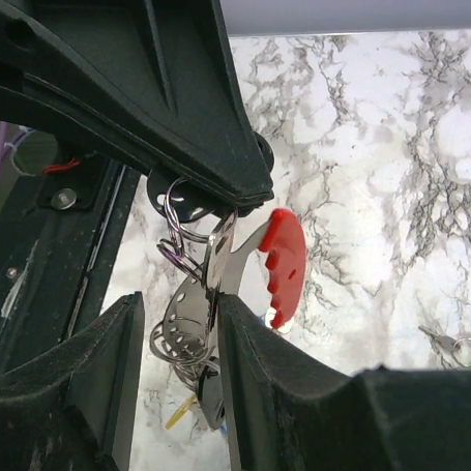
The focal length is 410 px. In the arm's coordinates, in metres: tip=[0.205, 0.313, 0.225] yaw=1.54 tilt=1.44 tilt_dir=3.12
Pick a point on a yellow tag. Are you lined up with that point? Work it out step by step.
Yellow tag: at (178, 414)
Spot straight below the gripper: (217, 416)
Offset right in the image ≈ -0.031 m
Offset up in the image ≈ 0.002 m
Image right, in the arm's axes = (cos(yaw), sin(yaw)) = (cos(1.54), sin(1.54)) = (0.031, 1.000)
Image up, in the arm's axes = (-sin(yaw), cos(yaw)) = (-1.000, 0.031)
Move = offset right × image right + offset up × image up = -0.031 × (0.031, 1.000) + 0.002 × (-1.000, 0.031) = (-0.003, -0.031) m
Goal = tip + move = (0.205, 0.313) + (-0.003, -0.031) = (0.202, 0.282) m
Distance to move = √((-0.003)² + (-0.031)²) = 0.031 m
Lined up (within 0.02 m)? 0.031 ≥ 0.02, so no
